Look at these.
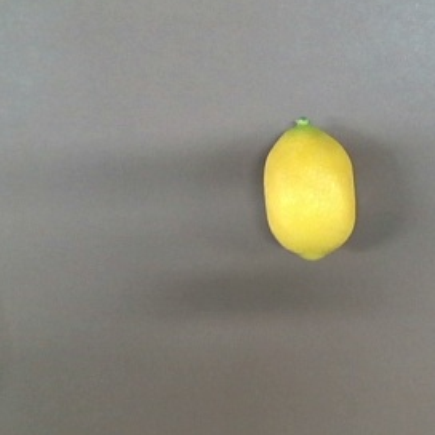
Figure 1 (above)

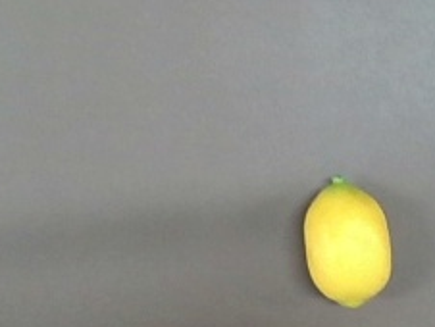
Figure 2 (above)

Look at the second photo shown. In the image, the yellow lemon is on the right.
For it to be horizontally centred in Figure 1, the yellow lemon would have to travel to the left.
